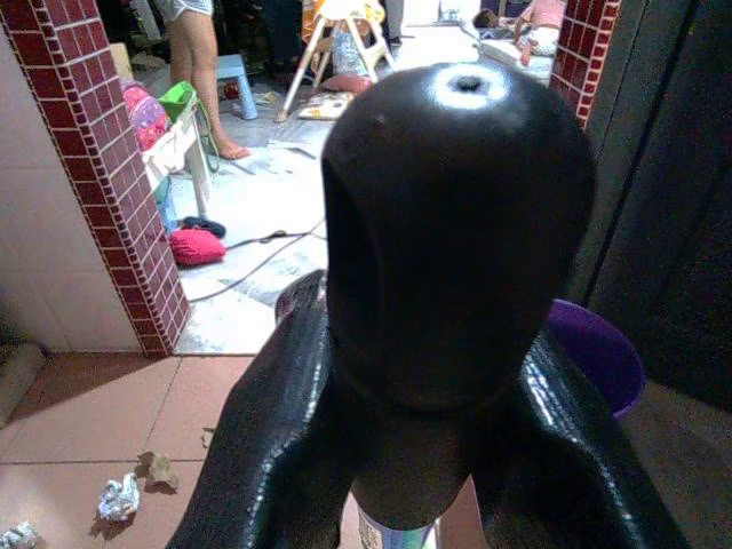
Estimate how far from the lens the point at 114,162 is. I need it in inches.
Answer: 36.5 in
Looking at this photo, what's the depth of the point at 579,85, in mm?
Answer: 857 mm
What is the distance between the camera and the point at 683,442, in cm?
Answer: 95.0 cm
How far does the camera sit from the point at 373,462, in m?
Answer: 0.069 m
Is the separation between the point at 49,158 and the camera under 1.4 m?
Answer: Yes
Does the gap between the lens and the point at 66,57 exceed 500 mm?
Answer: Yes
